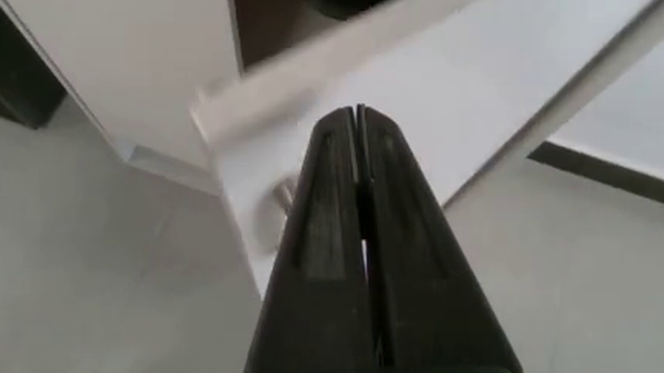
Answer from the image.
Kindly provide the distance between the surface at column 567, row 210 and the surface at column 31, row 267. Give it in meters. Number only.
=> 1.034
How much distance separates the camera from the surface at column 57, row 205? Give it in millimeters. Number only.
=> 967
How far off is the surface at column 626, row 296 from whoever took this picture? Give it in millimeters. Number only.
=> 976
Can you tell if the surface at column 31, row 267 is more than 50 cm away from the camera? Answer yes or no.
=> yes
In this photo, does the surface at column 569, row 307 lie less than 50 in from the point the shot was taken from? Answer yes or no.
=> yes
